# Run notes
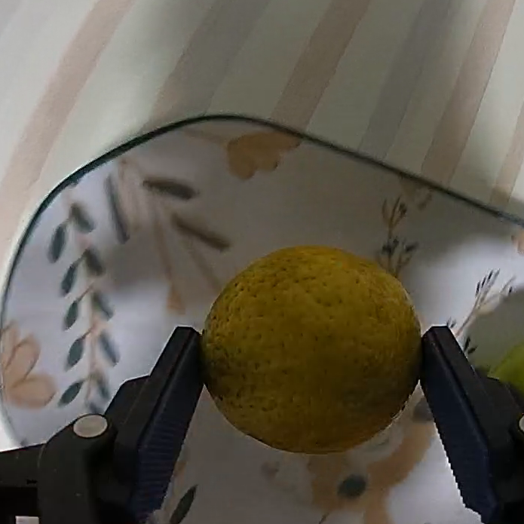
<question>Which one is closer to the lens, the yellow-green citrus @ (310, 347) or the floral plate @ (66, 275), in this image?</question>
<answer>the yellow-green citrus</answer>
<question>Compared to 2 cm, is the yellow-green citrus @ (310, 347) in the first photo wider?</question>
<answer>yep</answer>
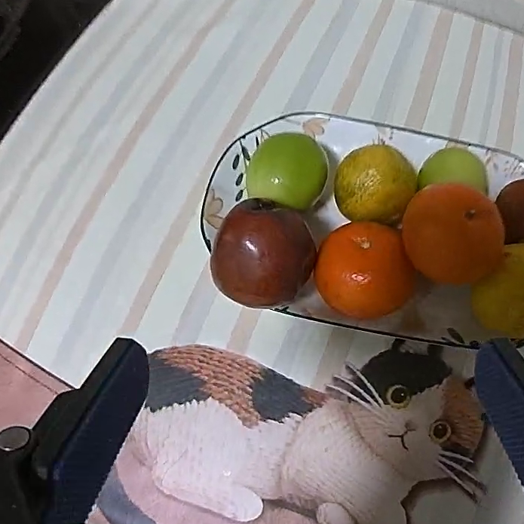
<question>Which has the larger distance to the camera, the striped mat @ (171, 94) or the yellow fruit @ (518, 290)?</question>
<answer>the striped mat</answer>
